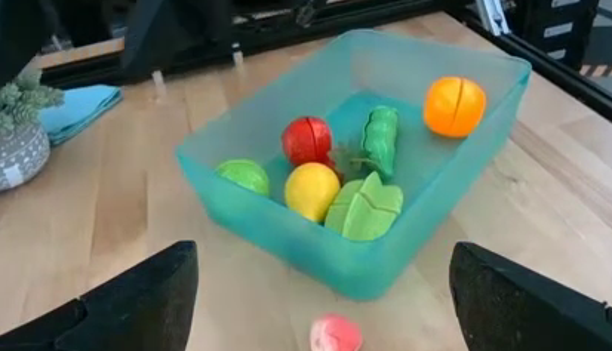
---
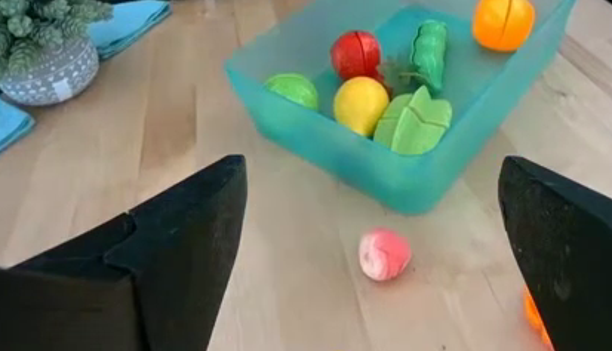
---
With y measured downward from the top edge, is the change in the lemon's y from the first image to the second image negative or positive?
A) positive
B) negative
B
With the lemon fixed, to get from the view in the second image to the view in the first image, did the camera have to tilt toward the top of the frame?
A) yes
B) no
A
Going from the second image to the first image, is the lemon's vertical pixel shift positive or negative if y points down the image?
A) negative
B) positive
B
